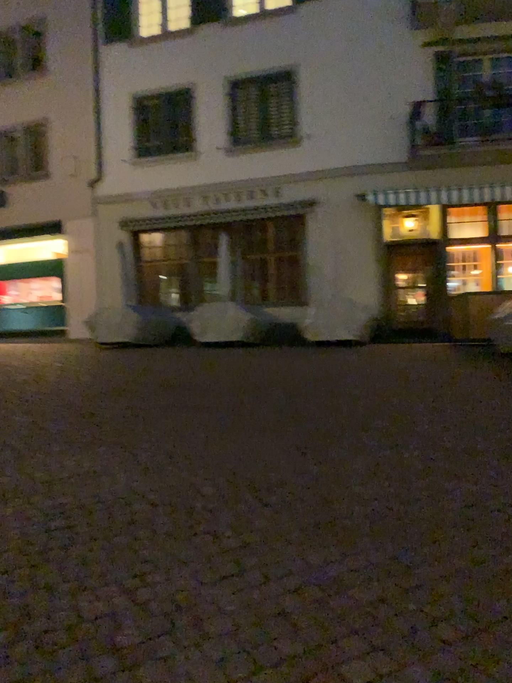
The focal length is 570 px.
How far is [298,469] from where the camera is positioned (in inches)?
146

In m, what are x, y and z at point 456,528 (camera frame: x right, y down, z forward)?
(0.97, 0.94, 2.75)

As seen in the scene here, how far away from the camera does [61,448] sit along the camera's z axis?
14.4 ft

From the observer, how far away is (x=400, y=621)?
2037mm

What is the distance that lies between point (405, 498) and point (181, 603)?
1.46 meters

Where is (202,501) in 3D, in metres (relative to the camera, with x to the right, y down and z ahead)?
(-0.29, 0.95, 3.20)

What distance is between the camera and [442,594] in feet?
7.18

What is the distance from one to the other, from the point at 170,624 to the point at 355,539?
39.1 inches

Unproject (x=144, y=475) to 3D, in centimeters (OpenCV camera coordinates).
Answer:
(-72, 91, 369)

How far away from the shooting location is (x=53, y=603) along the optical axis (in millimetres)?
2234

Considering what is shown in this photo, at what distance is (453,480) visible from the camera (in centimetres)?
340

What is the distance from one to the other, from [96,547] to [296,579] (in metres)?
0.98

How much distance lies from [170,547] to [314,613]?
32.7 inches

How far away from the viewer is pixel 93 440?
15.0 ft

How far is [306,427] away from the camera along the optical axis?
473 centimetres

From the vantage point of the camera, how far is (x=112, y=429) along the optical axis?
16.0ft

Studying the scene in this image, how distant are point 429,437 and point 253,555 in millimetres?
2205
